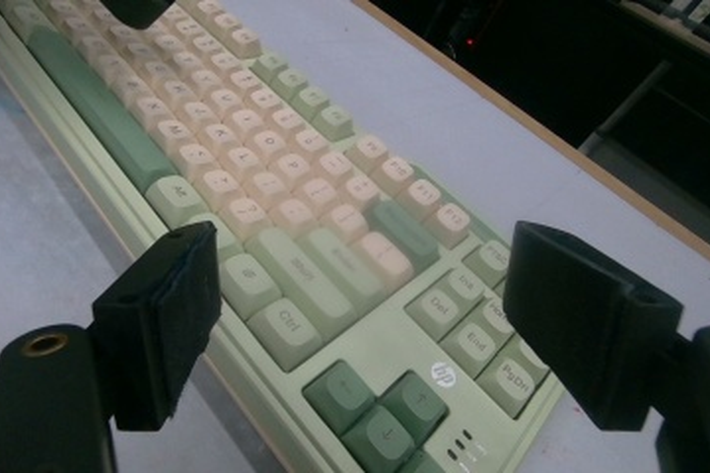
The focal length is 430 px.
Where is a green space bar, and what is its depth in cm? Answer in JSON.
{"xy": [139, 156], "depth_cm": 17.9}
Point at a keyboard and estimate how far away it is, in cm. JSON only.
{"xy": [383, 375], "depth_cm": 15.3}
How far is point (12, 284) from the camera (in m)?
0.15
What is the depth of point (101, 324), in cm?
6.5
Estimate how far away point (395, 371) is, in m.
0.15
